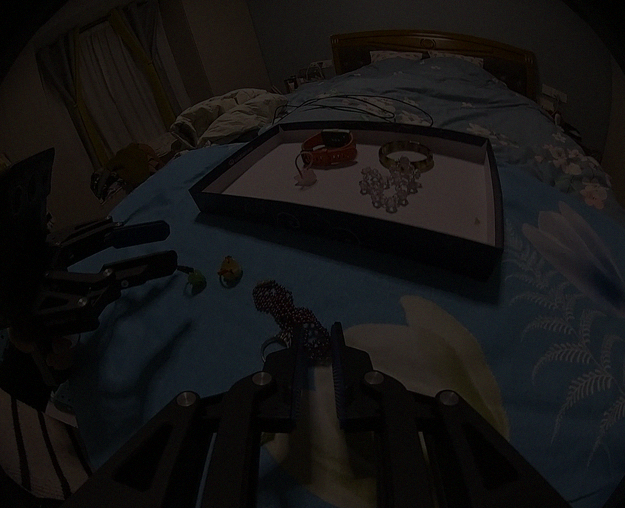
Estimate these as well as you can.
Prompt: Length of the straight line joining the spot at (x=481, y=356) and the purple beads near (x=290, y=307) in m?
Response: roughly 0.119 m

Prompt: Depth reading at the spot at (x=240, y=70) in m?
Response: roughly 2.057 m

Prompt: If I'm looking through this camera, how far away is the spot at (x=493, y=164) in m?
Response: roughly 0.173 m

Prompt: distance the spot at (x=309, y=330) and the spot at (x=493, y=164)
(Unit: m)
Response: roughly 0.219 m

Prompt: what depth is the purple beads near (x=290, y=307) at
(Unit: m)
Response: roughly 0.152 m

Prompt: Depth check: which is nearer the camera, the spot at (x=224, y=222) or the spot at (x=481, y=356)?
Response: the spot at (x=481, y=356)

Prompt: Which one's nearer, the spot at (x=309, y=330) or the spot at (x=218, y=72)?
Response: the spot at (x=309, y=330)

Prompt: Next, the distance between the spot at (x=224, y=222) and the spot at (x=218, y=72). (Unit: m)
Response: roughly 2.625 m

